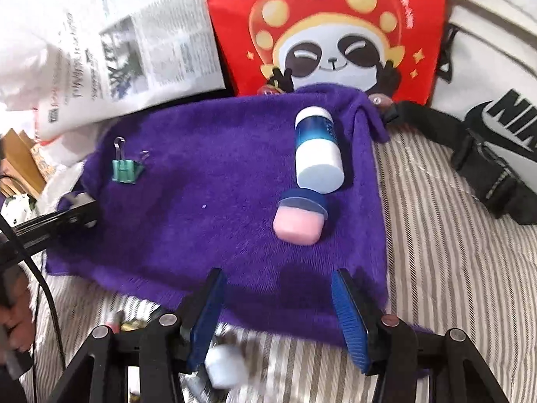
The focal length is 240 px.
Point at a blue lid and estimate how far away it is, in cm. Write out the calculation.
Position in the image: (304, 196)
Opposite edges: (283, 194), (327, 207)
Size in the image = sqrt((327 - 283)**2 + (207 - 194)**2) = 46 px
Real size ~ 3.3 cm
Depth = focal length * real size / size in the image = 240 * 3.3 / 46 = 17.2 cm
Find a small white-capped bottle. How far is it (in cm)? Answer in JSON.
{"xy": [223, 368], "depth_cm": 11.2}
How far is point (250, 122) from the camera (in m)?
0.242
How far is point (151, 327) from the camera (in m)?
0.066
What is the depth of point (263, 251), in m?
0.169
